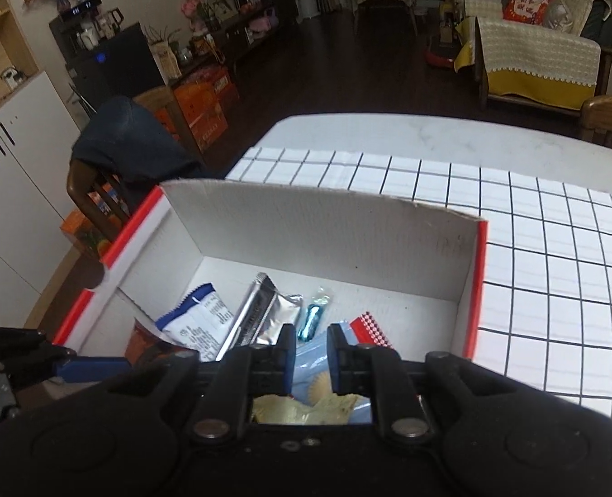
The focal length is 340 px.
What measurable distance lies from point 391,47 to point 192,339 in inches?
116.28

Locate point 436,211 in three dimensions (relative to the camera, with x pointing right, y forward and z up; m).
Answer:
(0.081, 0.198, 0.023)

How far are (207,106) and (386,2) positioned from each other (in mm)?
2073

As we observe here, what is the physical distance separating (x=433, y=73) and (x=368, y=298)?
2298mm

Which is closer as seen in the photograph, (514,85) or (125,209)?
(125,209)

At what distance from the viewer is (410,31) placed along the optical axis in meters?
2.68

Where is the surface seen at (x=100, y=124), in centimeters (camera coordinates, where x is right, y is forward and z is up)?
(-50.1, 66.7, 30.4)

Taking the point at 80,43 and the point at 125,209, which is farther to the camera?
the point at 80,43

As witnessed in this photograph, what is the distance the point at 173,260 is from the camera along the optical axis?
32.5 centimetres

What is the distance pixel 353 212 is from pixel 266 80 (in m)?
2.60

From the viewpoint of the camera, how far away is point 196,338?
0.27m

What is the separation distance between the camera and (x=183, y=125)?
2.962ft

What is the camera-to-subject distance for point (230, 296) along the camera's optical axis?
1.060ft

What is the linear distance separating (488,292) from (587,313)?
4.21 inches

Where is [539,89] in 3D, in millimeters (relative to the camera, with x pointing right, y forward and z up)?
(1236, 1318, 855)

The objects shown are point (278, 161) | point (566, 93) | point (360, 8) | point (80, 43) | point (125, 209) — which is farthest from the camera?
point (360, 8)

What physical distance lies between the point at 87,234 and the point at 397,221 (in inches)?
65.62

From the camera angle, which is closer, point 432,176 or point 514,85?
point 432,176

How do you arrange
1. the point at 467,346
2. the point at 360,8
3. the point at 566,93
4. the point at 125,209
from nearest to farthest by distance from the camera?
the point at 467,346, the point at 125,209, the point at 566,93, the point at 360,8

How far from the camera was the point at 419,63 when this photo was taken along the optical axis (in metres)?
2.15

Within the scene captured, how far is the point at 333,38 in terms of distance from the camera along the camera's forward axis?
113.17 inches

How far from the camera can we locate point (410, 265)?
0.25 meters

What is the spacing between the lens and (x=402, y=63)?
86.26 inches
